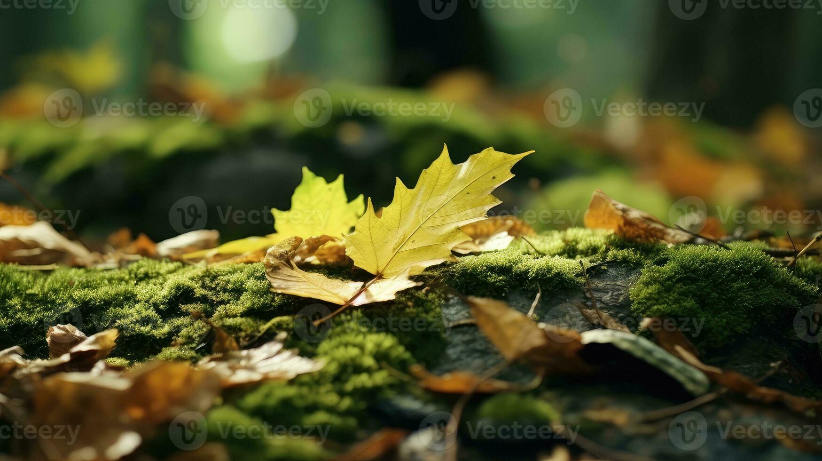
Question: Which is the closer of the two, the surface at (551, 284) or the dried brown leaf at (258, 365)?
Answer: the dried brown leaf at (258, 365)

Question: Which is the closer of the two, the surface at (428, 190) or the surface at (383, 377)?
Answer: the surface at (383, 377)

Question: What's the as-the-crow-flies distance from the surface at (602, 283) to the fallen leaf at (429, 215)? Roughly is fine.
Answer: Looks like 9 centimetres.

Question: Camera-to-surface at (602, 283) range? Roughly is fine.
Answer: The surface at (602, 283) sits about 30 centimetres away.

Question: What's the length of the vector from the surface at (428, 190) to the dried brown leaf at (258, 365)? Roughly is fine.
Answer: roughly 11 centimetres

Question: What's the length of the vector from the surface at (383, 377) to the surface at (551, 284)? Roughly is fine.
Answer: Estimated: 10 centimetres.

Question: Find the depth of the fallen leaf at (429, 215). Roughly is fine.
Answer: Its depth is about 29 centimetres.

